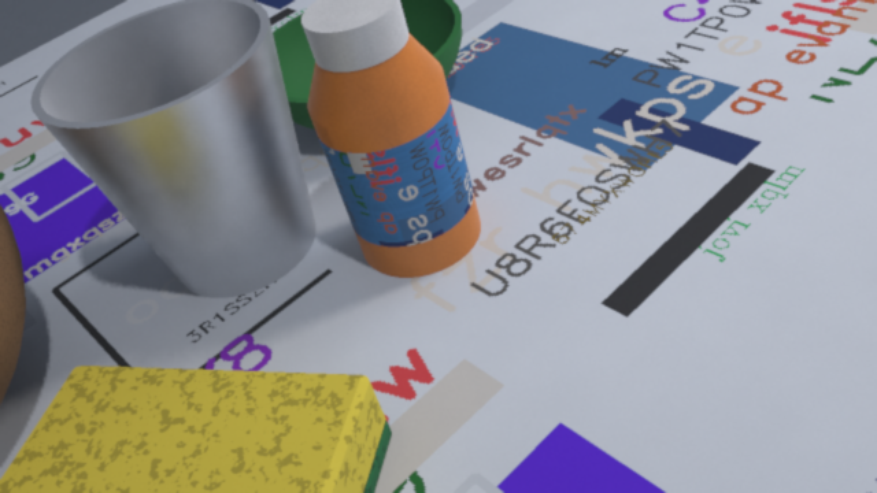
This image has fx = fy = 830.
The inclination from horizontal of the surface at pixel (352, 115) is 62°.
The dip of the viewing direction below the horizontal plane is 40°.
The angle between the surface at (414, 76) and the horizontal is 62°.
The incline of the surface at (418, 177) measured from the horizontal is 90°.
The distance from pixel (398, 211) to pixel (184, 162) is 0.068 m.
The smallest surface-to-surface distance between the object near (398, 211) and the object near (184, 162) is 0.011 m.
